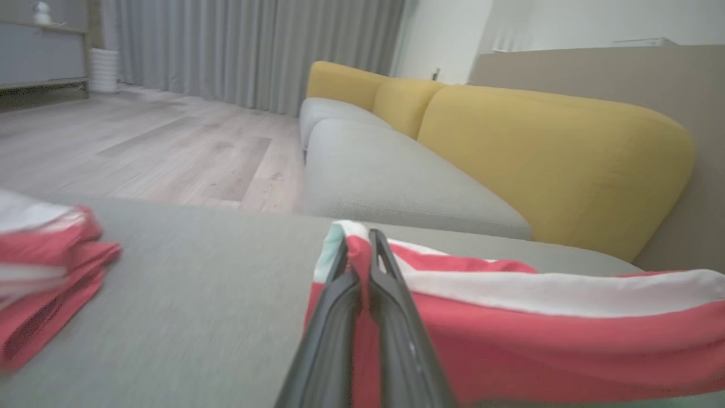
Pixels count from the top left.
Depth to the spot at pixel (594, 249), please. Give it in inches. 27.4 in.
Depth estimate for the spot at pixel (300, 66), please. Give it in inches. 125.9 in.
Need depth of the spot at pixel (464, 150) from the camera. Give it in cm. 115.0 cm.
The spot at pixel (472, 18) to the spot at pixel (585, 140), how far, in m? 1.594 m.
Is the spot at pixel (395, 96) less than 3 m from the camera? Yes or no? Yes.
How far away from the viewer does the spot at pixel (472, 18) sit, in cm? 178.9 cm.
